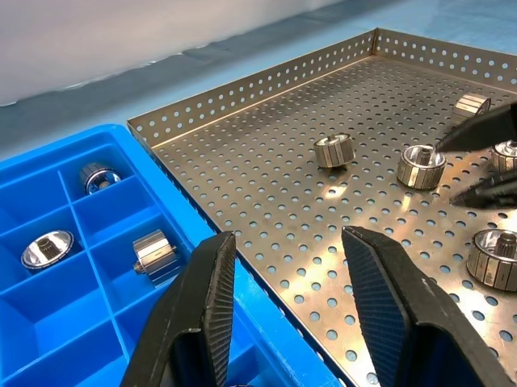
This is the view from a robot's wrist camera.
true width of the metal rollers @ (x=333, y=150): 3.5 cm
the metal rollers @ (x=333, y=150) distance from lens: 30.1 cm
